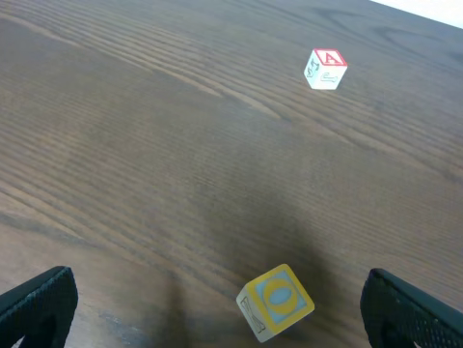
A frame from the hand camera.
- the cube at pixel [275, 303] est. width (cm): 4
